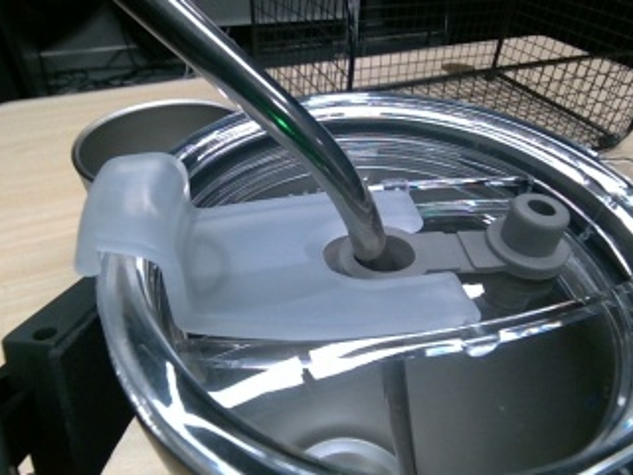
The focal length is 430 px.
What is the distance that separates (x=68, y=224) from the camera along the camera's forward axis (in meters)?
0.313

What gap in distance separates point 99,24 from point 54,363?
239.7 centimetres

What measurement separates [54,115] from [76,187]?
5.41 inches

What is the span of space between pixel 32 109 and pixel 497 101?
0.498 meters

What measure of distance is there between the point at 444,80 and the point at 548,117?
0.441 feet

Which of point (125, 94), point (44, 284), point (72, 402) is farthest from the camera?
point (125, 94)

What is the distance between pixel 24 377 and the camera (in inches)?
2.58

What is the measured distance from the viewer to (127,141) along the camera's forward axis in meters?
0.234

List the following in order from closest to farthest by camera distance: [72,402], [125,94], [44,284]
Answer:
[72,402]
[44,284]
[125,94]

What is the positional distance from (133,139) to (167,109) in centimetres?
2.4

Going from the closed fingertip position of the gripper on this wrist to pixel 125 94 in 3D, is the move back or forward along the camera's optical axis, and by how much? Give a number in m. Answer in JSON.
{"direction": "forward", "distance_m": 0.368}

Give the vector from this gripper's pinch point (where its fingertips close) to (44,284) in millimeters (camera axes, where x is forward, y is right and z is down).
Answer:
(159, -182, 21)

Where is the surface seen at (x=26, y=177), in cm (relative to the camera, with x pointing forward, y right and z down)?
(35.6, -23.3, -4.9)

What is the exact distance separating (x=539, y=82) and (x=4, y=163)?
1.958 ft

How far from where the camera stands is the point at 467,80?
0.539 meters

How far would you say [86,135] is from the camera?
0.209 meters

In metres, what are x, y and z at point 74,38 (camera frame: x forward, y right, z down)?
(1.983, -1.091, -0.898)

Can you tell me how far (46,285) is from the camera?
269 mm

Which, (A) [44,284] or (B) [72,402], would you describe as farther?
(A) [44,284]

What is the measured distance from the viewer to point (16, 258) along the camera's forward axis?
0.943 ft

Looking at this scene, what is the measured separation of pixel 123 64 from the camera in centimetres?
211.9

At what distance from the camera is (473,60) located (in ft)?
1.975

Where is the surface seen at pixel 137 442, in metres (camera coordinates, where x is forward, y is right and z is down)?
(0.204, -0.083, 0.096)

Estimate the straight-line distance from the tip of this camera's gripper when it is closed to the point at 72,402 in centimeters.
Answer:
7.2
